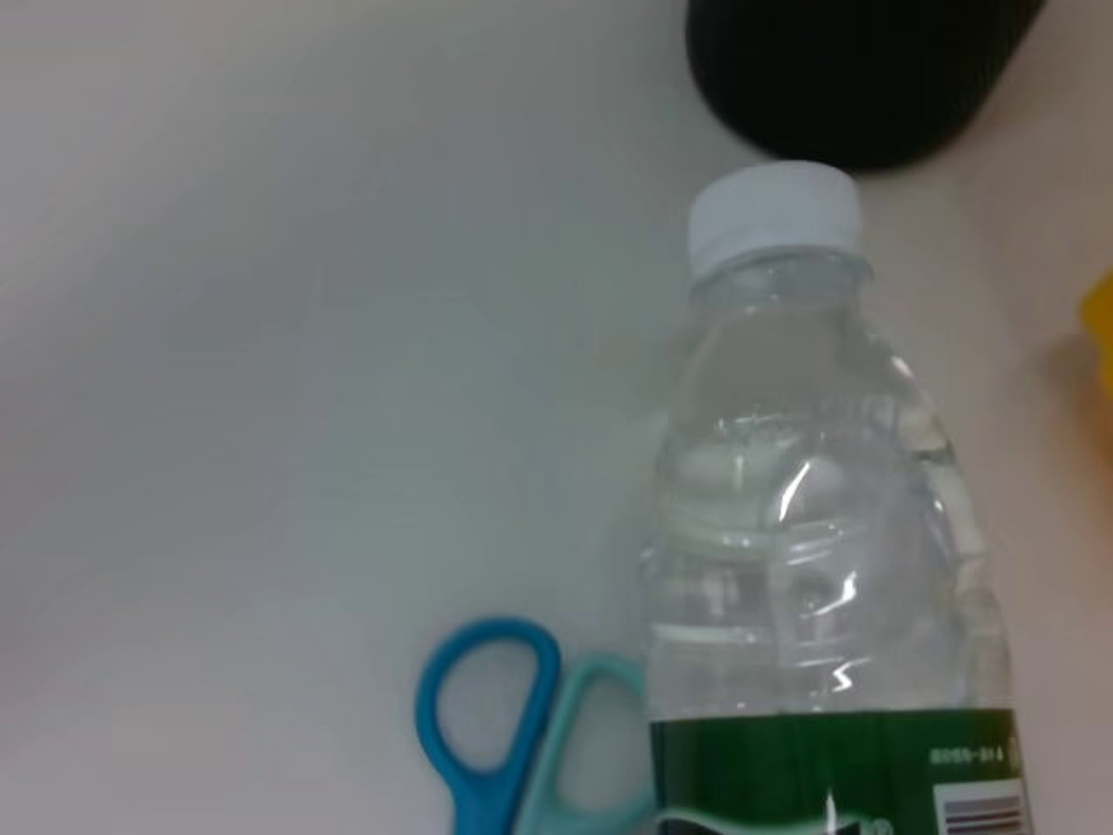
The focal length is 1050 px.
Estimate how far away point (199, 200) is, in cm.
25.8
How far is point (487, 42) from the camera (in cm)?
27.5
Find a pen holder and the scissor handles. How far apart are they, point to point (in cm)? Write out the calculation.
Pen holder: pixel (853, 72), depth ~ 22.8 cm
Scissor handles: pixel (506, 714), depth ~ 21.8 cm
Difference in the image plane ~ 15.4 cm
Depth difference = 22.8 - 21.8 = 1.0 cm
Distance = sqrt(difference in the image plane**2 + depth difference**2) = sqrt(15.4**2 + 1.0**2) = 15.4 cm
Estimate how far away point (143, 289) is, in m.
0.249
